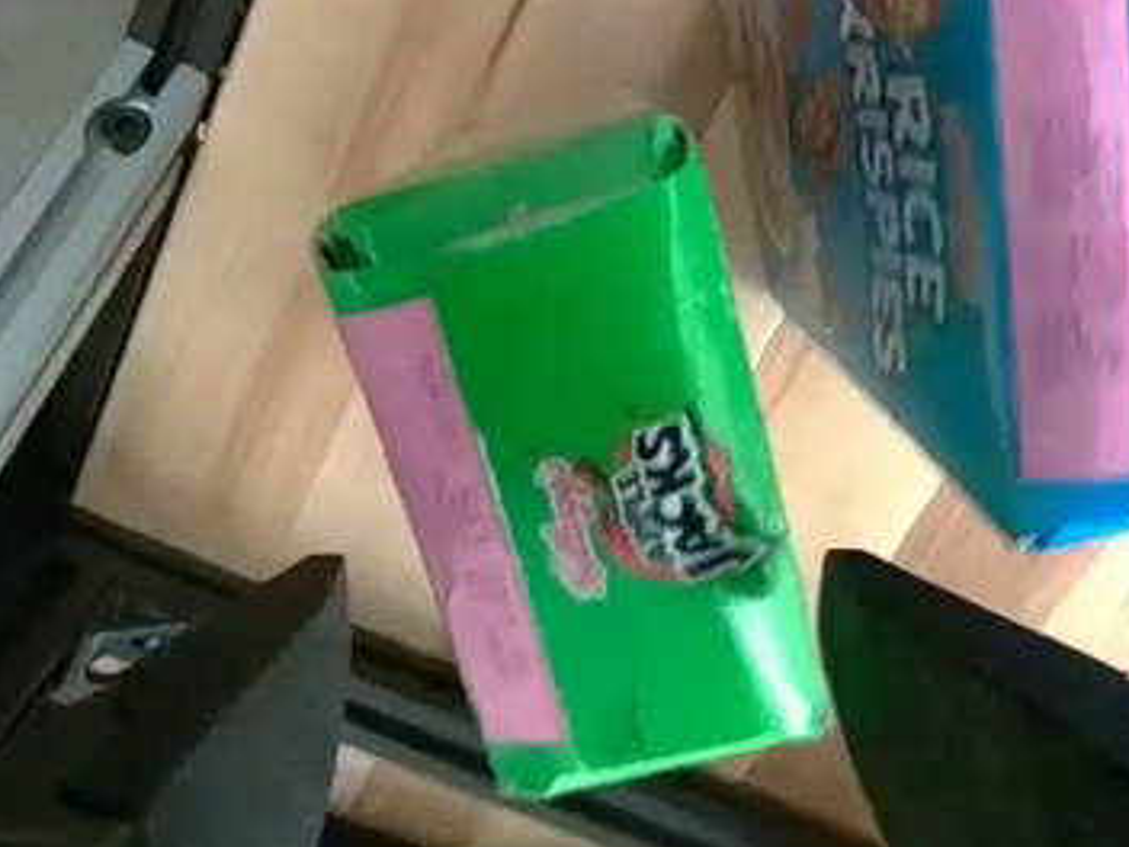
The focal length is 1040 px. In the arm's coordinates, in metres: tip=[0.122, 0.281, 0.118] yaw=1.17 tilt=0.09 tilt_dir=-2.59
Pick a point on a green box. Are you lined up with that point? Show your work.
Green box: pixel (572, 447)
Spot straight below the gripper: (597, 567)
Error right in the picture ≈ -0.003 m
Error up in the picture ≈ 0.015 m
Picture right, in the arm's axes = (cos(yaw), sin(yaw)) = (cos(1.17), sin(1.17)) = (0.390, 0.921)
Picture up, in the arm's axes = (-sin(yaw), cos(yaw)) = (-0.921, 0.390)
Move = error right × picture right + error up × picture up = -0.003 × (0.390, 0.921) + 0.015 × (-0.921, 0.390) = (-0.015, 0.003) m
New position = tip + move = (0.122, 0.281) + (-0.015, 0.003) = (0.107, 0.284) m
Distance to move = √((-0.015)² + 0.003²) = 0.015 m
Lined up (within 0.02 m)? 0.015 < 0.02, so yes
